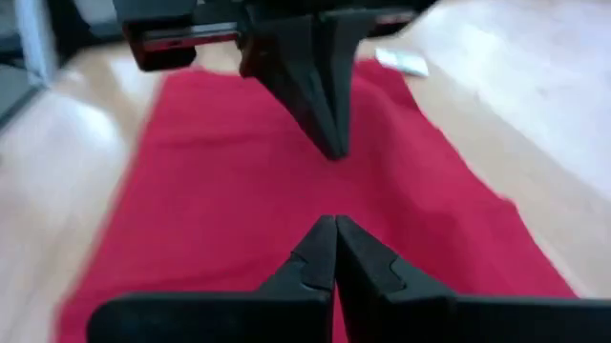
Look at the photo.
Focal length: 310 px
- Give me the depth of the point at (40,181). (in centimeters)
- 23.1 centimeters
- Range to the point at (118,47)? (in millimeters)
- 435 millimeters
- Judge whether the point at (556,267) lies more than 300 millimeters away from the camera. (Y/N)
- N
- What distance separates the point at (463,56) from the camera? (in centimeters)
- 30.8 centimeters
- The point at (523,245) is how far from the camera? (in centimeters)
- 14.7 centimeters
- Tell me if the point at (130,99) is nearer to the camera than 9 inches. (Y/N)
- N
